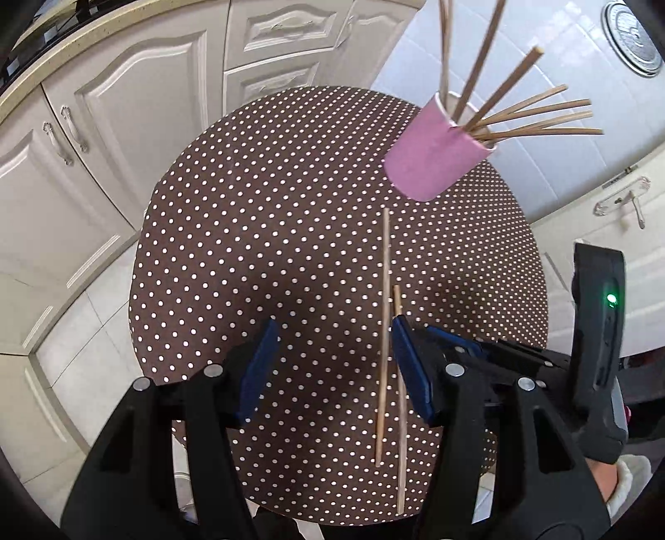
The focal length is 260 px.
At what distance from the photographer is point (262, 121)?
25.1cm

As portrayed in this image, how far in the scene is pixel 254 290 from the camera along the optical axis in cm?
19.8

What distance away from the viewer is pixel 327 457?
0.171 metres

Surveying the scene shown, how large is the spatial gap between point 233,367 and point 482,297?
0.958 feet

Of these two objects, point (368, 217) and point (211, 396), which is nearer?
point (211, 396)

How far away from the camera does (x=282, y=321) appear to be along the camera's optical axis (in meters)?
0.197

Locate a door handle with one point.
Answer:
(624, 200)

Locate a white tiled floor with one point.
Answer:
[513, 45]

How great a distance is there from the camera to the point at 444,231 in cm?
28.3

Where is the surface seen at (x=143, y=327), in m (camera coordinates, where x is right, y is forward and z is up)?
(-0.153, 0.158, -0.056)

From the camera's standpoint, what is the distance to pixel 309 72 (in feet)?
2.325

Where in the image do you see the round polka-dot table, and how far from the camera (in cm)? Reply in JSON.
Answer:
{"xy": [249, 249], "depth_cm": 20.7}

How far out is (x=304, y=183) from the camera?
0.242 metres

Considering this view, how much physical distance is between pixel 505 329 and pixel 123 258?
1.156 metres

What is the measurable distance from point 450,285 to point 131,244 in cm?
103.5

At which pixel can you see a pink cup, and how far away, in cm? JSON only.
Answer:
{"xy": [432, 158], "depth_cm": 22.2}

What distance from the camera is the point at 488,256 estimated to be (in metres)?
0.299

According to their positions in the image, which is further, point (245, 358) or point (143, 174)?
point (143, 174)

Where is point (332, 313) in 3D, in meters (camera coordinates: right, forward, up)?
(-0.001, 0.213, -0.047)

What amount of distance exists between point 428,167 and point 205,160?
0.221 m

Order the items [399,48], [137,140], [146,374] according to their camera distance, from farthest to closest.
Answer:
[399,48] → [137,140] → [146,374]
